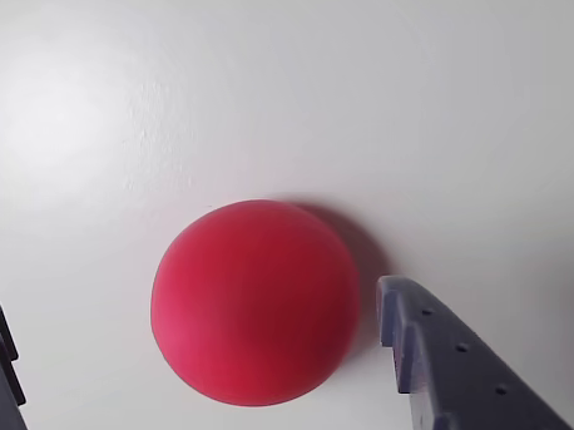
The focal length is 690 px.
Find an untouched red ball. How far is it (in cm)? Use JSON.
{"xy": [255, 300], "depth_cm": 17.5}
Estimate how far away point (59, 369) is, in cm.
22.4
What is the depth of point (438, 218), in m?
0.229
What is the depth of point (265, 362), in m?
0.175
